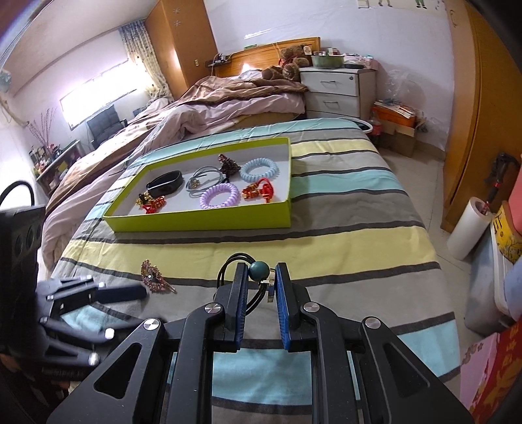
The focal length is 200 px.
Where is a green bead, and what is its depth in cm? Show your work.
Location: (258, 271)
Opposite edges: (259, 261), (259, 281)
Size in pixels = 281 − 261 = 20 px
Actual size ≈ 1.2 cm
Depth = focal length × actual size ÷ size in pixels = 200 × 1.2 ÷ 20 = 12.0 cm
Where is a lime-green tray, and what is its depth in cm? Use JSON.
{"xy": [182, 214], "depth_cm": 20.1}
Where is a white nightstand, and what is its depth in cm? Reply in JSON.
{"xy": [341, 92], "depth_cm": 93.1}
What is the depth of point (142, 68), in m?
1.865
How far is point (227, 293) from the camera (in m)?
0.089
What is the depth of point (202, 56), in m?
1.785
